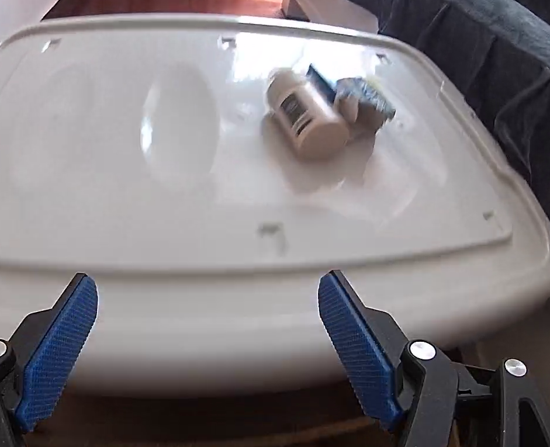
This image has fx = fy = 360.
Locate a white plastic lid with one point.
[89, 158]
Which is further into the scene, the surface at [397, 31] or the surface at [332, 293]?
the surface at [397, 31]
